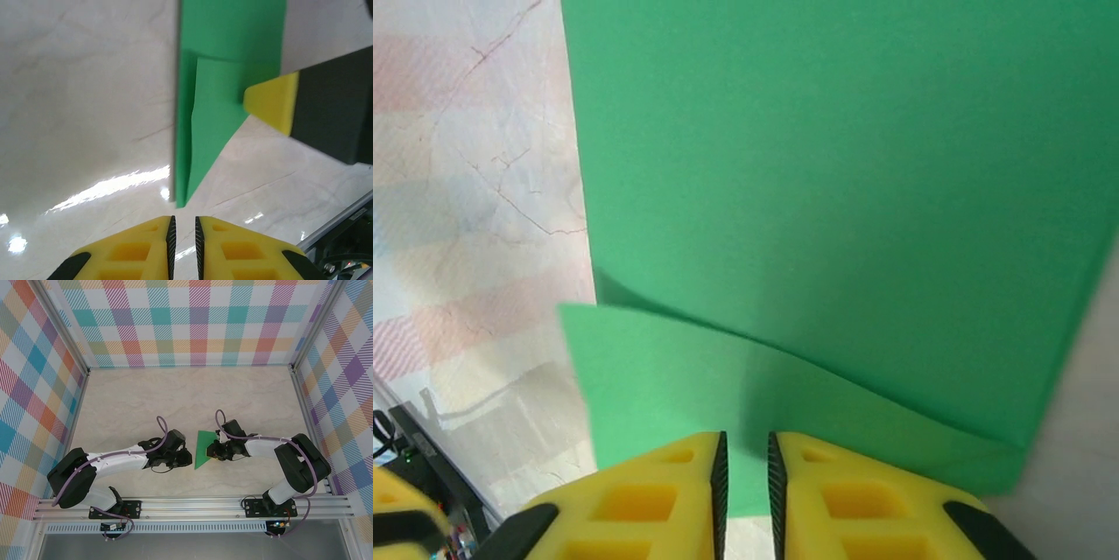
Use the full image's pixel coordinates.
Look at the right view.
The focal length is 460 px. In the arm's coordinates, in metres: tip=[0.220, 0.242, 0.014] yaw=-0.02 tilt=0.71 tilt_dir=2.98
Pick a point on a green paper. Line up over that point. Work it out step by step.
Green paper: at (839, 176)
Where the gripper would land: (759, 444)
Offset right in the picture ≈ 0.015 m
Offset up in the picture ≈ 0.056 m
Picture right, in the arm's axes = (cos(yaw), sin(yaw)) = (cos(-0.02), sin(-0.02)) = (1.000, -0.020)
Picture up, in the arm's axes = (-sin(yaw), cos(yaw)) = (0.020, 1.000)
Move = offset right × picture right + offset up × picture up = 0.015 × (1.000, -0.020) + 0.056 × (0.020, 1.000) = (0.016, 0.056) m
Target = tip + move = (0.220, 0.242) + (0.016, 0.056) = (0.236, 0.298) m
Length of the move = √(0.016² + 0.056²) = 0.058 m
Lined up before moving (within 0.02 m)? 0.058 ≥ 0.02, so no
